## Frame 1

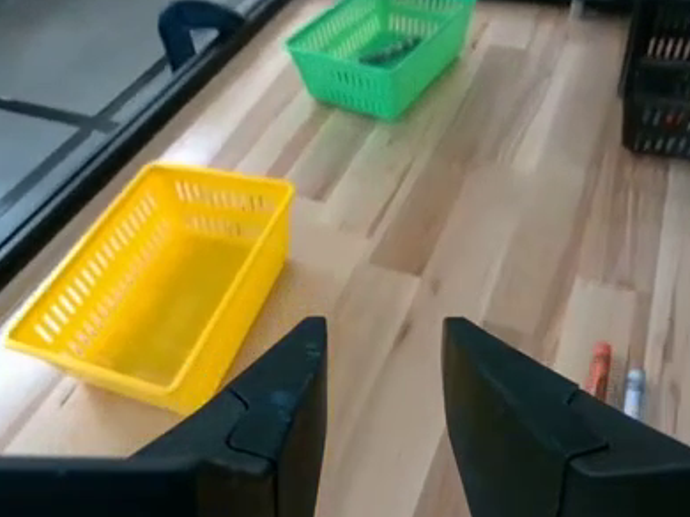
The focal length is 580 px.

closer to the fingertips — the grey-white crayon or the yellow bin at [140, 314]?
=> grey-white crayon
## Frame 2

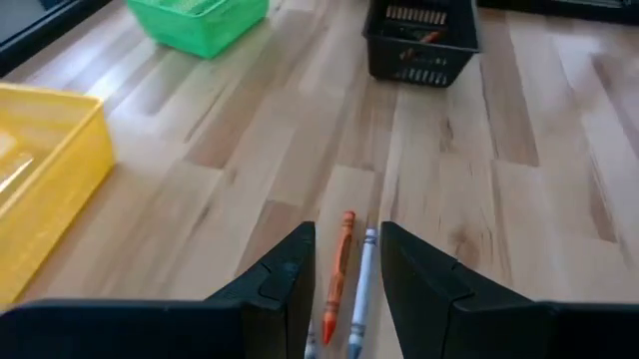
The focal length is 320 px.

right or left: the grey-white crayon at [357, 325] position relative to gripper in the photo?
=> right
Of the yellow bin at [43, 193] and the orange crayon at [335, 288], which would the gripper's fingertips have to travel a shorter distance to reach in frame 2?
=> orange crayon
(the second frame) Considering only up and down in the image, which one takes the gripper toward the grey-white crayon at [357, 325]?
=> down
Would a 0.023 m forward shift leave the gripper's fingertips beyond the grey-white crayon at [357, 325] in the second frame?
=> No
